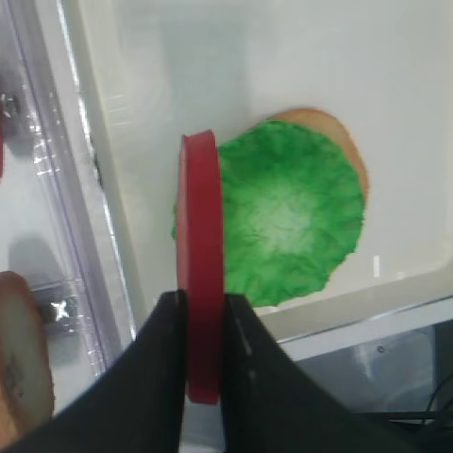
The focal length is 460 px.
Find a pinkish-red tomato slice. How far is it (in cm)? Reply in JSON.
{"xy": [202, 284], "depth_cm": 10.5}
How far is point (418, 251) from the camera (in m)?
0.342
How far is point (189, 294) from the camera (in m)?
0.105
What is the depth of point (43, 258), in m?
0.290
